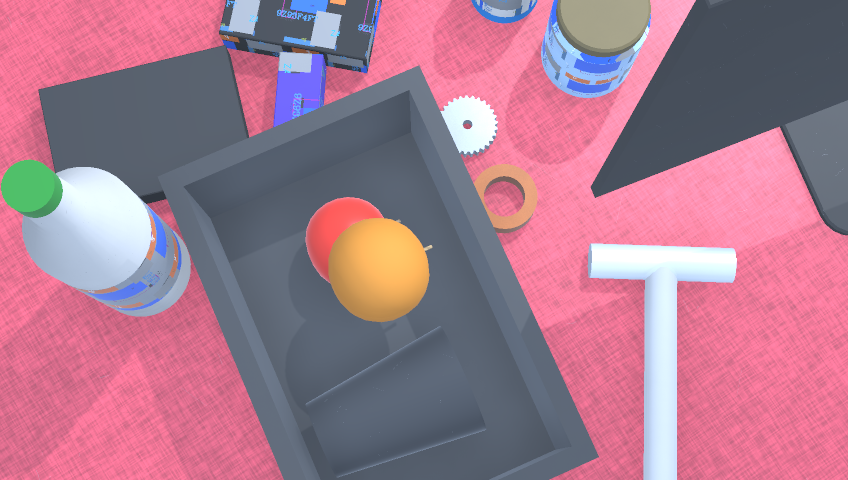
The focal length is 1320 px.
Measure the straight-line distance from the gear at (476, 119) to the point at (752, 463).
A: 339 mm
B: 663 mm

A

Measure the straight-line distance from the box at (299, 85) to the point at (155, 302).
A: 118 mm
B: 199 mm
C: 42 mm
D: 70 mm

B

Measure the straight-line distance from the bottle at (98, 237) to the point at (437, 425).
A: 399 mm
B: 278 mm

B

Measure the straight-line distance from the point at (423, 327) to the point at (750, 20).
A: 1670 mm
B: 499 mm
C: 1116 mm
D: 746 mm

B

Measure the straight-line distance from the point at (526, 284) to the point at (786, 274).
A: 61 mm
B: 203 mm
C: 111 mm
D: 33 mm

B

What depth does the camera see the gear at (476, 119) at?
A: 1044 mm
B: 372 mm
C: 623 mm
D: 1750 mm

A

